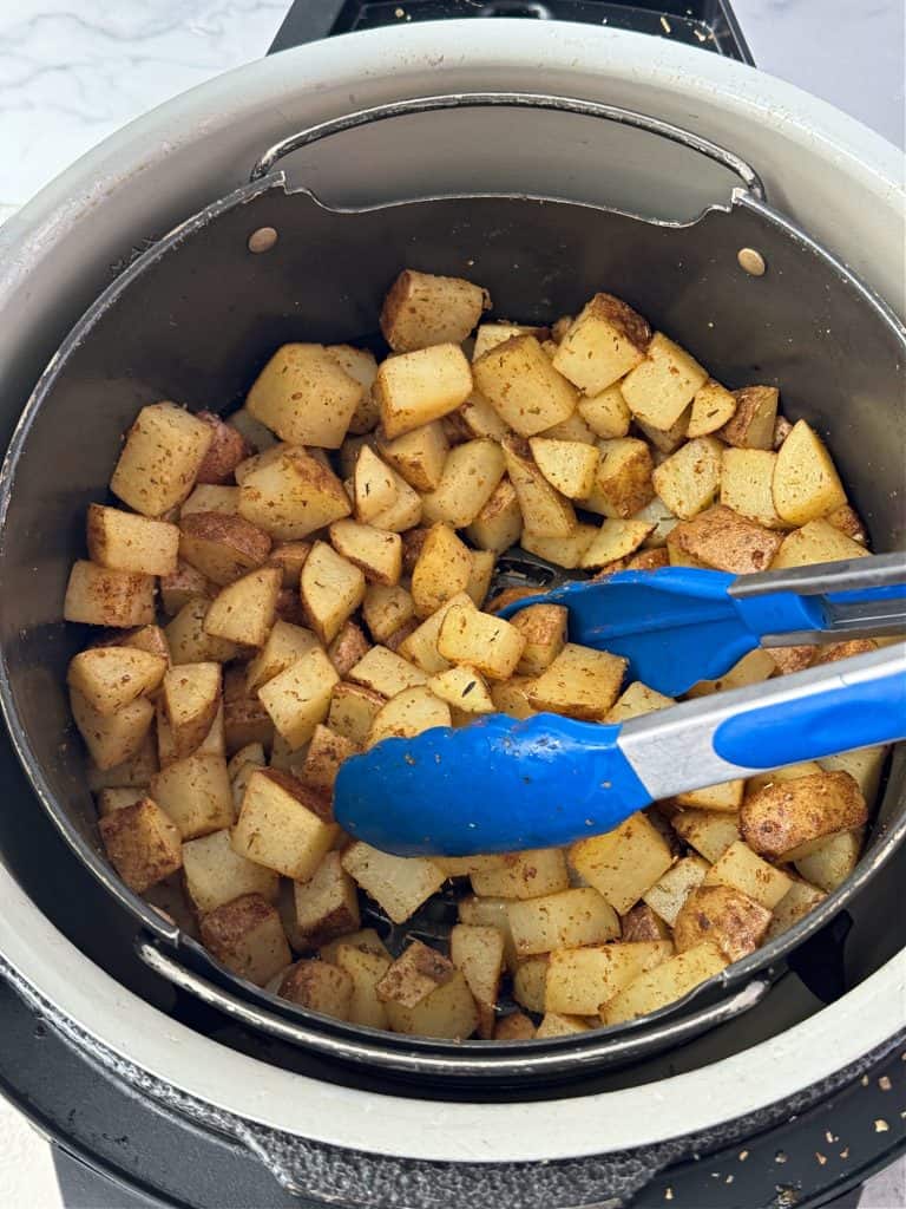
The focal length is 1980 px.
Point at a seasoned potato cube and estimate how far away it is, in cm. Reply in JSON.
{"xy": [597, 973], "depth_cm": 50.4}
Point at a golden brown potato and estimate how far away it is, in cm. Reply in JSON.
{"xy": [142, 844], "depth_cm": 51.2}
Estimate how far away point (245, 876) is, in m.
0.53
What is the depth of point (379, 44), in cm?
51.0
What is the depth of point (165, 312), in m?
0.53
